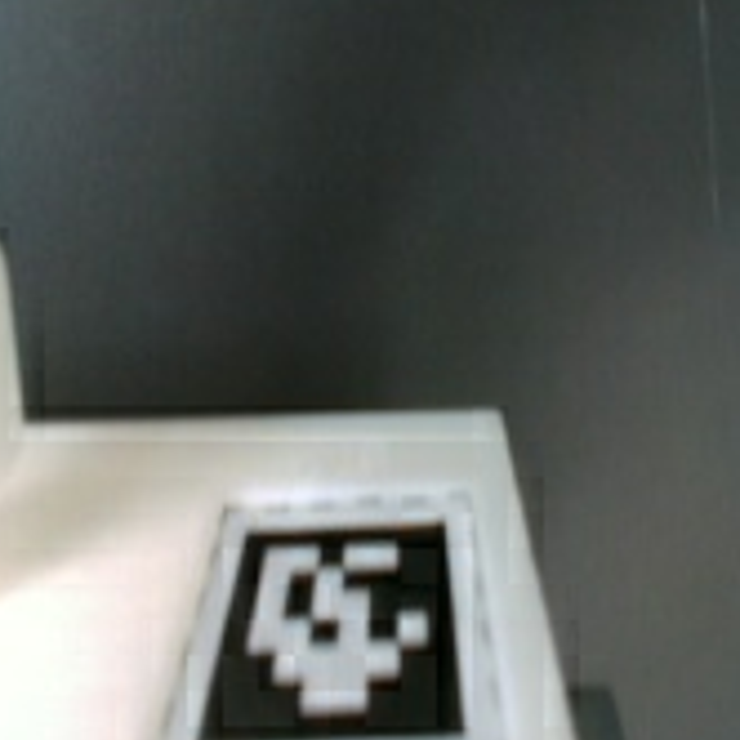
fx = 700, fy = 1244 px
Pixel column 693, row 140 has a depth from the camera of 11.8 centimetres.
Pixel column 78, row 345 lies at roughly 12.5 centimetres from the camera.
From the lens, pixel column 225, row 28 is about 11.5 centimetres away.
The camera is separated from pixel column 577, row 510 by 13.2 centimetres.
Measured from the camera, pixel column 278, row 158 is 11.9 centimetres away.
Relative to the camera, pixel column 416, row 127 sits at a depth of 11.8 centimetres.
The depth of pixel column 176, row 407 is 12.7 centimetres.
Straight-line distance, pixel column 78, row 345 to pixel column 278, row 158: 4.0 centimetres.
